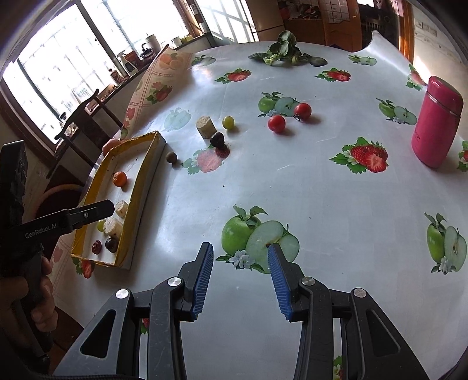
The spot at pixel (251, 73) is 4.2 cm above the table.
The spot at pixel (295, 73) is 2.8 cm above the table.
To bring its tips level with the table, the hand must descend 6.5 cm.
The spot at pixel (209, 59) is 9.6 cm above the table.
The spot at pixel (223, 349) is 0.0 cm above the table.
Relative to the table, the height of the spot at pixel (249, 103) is 1.6 cm.
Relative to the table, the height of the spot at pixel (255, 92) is 2.4 cm.
